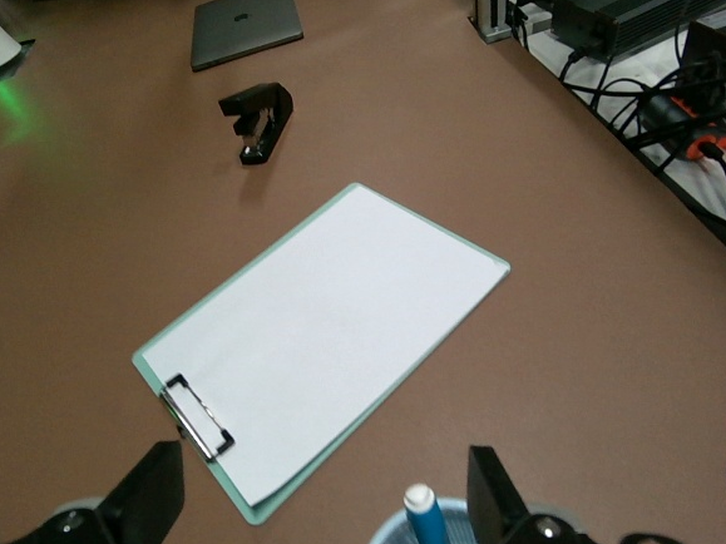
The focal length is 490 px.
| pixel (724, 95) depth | 18 inches |
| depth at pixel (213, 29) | 38 inches |
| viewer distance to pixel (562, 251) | 18 inches |
